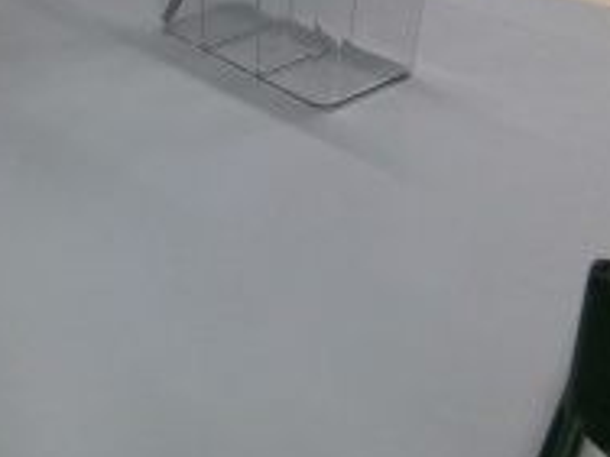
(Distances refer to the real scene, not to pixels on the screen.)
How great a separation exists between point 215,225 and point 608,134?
15.6cm

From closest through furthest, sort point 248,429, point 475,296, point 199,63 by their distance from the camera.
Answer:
point 248,429 < point 475,296 < point 199,63

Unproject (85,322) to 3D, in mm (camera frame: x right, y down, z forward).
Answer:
(-63, 27, 195)

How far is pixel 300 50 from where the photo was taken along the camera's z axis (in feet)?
0.97

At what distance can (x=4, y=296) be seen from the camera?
7.94 inches

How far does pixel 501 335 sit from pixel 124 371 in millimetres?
101

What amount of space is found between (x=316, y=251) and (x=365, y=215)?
1.00 inches

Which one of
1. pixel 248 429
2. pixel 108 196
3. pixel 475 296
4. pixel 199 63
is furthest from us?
pixel 199 63

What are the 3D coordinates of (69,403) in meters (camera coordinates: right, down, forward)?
(-0.060, 0.045, 0.171)

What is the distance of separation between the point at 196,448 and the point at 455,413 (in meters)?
0.06

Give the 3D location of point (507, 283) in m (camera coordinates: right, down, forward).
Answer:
(0.057, 0.016, 0.218)

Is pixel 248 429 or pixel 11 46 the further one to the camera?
pixel 11 46

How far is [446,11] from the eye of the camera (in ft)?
1.28

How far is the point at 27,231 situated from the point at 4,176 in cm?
3.9

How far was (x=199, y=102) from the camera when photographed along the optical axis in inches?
12.00

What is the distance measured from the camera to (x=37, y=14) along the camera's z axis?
0.39m

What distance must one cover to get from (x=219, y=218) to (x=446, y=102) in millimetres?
122

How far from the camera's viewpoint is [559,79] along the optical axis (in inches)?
12.94

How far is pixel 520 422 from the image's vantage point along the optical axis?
17.7 centimetres

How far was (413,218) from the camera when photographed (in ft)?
0.80

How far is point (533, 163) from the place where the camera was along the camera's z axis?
27.3cm

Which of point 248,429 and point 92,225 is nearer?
point 248,429
